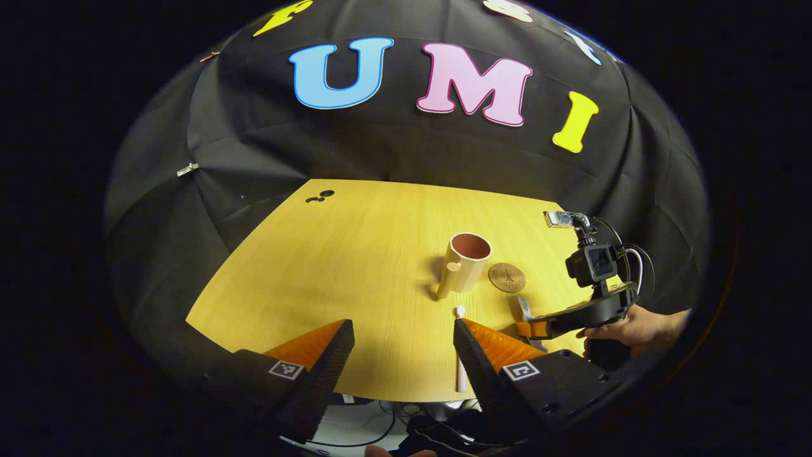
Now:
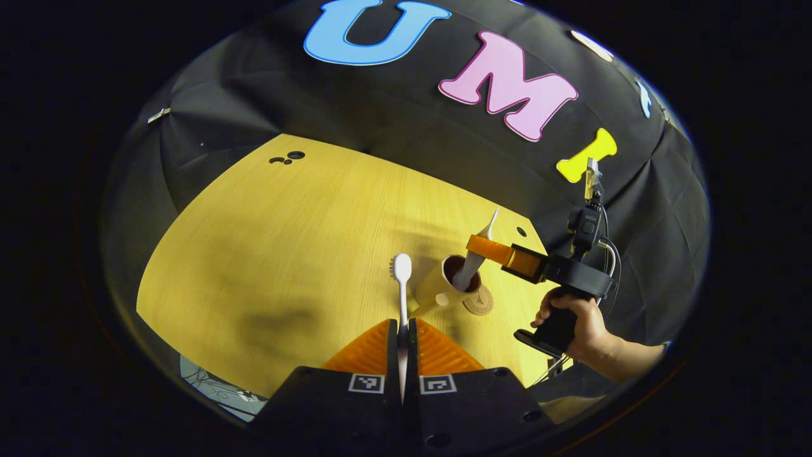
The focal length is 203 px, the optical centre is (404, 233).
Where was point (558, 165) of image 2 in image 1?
[554, 140]
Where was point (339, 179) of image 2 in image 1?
[366, 205]
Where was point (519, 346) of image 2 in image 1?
hidden
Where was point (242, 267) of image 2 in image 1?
[293, 277]
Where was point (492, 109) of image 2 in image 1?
[469, 110]
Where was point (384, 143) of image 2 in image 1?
[397, 168]
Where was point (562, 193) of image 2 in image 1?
[574, 167]
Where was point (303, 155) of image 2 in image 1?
[333, 192]
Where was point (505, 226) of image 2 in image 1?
[530, 212]
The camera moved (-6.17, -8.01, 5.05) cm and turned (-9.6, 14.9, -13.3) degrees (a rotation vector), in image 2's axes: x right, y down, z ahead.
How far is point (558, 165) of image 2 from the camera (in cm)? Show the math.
Match in image 1: (554, 140)
Lens distortion: too large to triangulate
Depth ≈ 53.4 cm
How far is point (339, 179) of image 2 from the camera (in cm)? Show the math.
Match in image 1: (366, 205)
Lens distortion: too large to triangulate
Depth ≈ 48.3 cm
